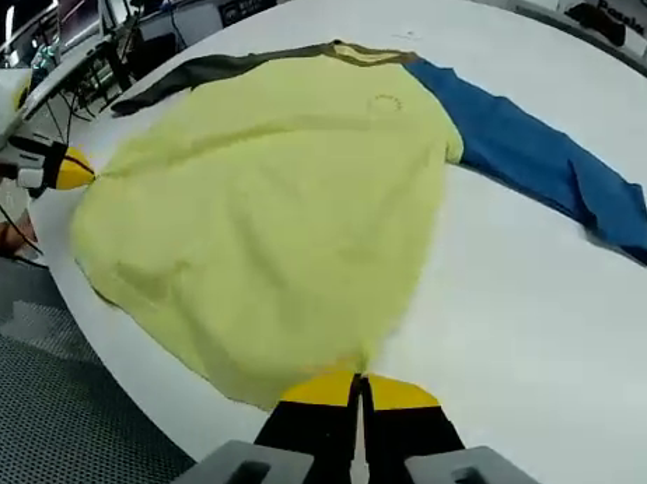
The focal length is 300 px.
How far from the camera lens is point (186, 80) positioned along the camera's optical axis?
1.220 ft

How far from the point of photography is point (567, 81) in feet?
0.98

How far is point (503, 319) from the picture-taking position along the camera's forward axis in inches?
5.60

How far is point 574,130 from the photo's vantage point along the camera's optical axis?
22.8 cm

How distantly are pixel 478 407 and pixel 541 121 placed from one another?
292mm

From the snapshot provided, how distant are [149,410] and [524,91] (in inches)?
19.15

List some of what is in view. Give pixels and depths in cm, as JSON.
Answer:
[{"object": "white counter", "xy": [560, 311], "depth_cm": 13.6}]

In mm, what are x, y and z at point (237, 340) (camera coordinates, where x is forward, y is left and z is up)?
(149, 47, -53)

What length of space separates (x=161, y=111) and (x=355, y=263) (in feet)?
1.18

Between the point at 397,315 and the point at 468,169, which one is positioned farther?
the point at 468,169

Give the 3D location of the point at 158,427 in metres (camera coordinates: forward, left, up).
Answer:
(0.131, 0.102, -0.110)

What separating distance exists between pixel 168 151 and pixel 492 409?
0.34 m

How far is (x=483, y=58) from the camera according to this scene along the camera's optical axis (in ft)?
1.09

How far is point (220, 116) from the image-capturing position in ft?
0.95

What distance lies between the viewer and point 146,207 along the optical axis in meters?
0.23

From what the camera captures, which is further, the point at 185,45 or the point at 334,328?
the point at 185,45

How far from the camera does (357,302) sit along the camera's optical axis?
15.6cm
